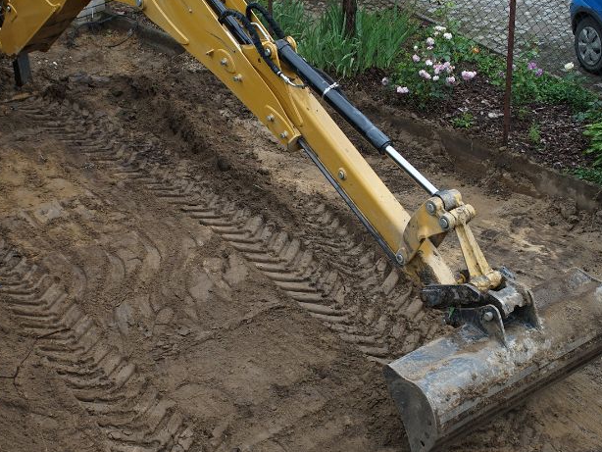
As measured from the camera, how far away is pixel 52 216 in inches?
289

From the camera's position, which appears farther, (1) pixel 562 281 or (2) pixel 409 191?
(2) pixel 409 191

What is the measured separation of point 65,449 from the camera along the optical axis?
512 centimetres

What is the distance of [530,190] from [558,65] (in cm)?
313

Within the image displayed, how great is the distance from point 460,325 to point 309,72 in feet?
6.24

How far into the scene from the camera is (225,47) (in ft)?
20.3

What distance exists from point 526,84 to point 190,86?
3.60 meters

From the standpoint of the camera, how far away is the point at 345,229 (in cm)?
735

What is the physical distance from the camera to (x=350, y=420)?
17.8 feet

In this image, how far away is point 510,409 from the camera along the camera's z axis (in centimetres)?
516

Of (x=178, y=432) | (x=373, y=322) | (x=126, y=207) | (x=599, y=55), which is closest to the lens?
(x=178, y=432)

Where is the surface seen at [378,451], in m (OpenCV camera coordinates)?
(0.46, 1.34, 5.22)

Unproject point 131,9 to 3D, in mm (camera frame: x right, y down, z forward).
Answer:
(-2291, -2933, 11933)

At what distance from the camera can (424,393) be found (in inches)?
187

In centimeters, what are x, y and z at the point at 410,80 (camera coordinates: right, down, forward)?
(116, -154, 948)

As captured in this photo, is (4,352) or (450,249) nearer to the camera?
(4,352)

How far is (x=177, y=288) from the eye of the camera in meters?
6.53

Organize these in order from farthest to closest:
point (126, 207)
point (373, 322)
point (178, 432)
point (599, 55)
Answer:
point (599, 55), point (126, 207), point (373, 322), point (178, 432)

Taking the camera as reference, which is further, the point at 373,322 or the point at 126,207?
the point at 126,207

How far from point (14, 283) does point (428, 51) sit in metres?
5.61

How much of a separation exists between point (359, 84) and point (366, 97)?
41cm

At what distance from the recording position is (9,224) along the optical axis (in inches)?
285

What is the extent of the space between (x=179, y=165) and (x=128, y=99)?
1587 mm
